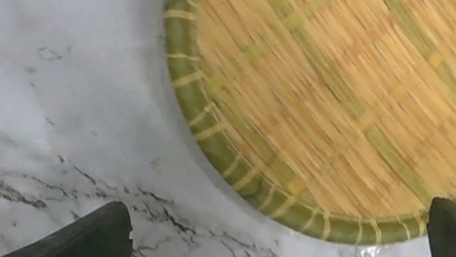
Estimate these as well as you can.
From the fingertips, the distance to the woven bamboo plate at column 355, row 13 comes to 11 centimeters.
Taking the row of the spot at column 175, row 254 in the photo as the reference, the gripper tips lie above it.
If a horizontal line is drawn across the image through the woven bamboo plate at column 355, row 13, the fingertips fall below it.
